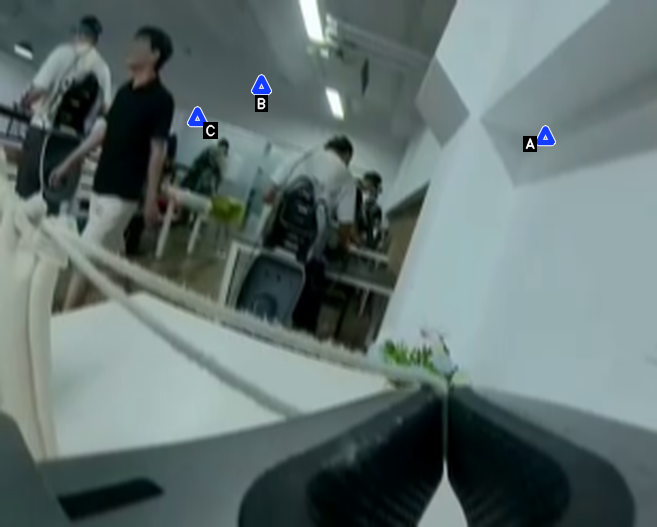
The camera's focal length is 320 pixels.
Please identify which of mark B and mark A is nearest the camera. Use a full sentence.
In this photo, of mark B and mark A, the one closer to the camera is mark A.
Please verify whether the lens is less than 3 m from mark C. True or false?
false
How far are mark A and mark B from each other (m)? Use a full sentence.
The distance of mark A from mark B is about 6.61 m.
